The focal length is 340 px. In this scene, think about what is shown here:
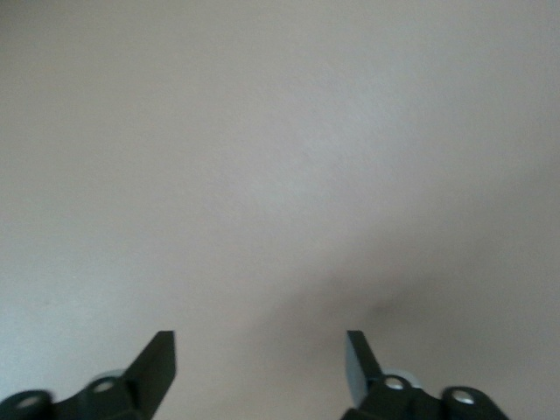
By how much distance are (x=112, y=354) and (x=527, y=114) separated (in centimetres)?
42.6

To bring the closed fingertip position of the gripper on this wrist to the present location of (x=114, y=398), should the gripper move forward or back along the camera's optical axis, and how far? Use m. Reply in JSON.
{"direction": "back", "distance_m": 0.063}

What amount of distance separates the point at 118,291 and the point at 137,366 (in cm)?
24.4

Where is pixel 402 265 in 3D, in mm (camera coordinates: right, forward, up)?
(97, 275, -42)

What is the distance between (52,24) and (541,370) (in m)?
0.526

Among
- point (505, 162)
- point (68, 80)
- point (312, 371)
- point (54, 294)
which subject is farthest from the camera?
point (54, 294)

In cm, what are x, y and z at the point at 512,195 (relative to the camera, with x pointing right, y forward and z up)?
(17.3, 25.4, 1.4)

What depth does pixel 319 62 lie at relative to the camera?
0.278 m

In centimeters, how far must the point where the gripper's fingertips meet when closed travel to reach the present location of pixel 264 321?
14.4

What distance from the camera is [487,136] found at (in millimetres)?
254

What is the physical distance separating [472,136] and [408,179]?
5.7 centimetres

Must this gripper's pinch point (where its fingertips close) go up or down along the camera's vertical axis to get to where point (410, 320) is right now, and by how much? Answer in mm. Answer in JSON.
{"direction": "down", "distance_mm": 25}

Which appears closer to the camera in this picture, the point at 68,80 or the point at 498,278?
the point at 498,278

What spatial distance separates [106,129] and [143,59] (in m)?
0.076

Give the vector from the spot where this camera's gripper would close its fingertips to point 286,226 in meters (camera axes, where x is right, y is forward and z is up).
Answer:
(0.014, 0.130, 0.052)

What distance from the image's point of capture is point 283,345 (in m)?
0.302

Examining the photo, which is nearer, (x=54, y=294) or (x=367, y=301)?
(x=367, y=301)

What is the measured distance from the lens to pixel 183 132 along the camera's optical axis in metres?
0.308

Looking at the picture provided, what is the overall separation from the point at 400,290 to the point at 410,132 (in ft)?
0.417

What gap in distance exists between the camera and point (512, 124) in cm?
25.0

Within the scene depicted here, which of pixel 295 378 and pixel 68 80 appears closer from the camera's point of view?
pixel 295 378

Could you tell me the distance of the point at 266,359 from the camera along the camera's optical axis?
0.307 meters

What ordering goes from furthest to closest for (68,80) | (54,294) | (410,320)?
(54,294) → (68,80) → (410,320)

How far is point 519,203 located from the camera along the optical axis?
25.3cm

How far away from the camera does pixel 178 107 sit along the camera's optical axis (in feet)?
1.009

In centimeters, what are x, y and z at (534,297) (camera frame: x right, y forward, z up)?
(19.1, 25.5, -6.4)

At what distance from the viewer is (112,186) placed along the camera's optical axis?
1.079 feet
